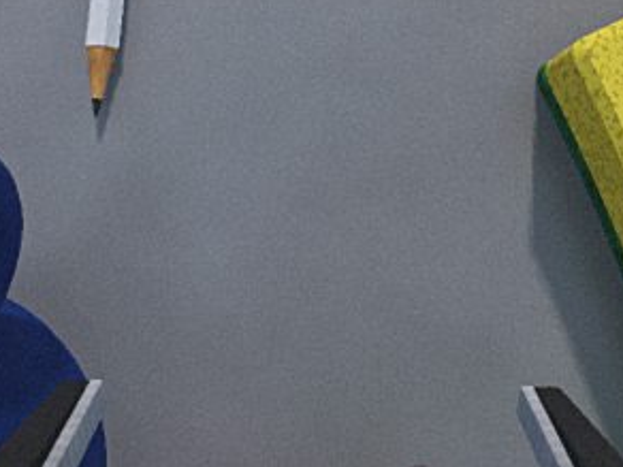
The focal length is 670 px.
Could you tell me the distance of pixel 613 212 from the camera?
11.6cm

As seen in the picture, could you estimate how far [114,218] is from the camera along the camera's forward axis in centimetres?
13.4

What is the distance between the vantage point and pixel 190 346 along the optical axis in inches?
5.29

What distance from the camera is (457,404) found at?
0.131 meters

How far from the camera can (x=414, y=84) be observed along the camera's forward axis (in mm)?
128

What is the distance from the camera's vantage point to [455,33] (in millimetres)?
127

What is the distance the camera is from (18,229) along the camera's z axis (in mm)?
108

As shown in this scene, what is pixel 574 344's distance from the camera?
5.06 inches

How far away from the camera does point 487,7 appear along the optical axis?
12.6 cm
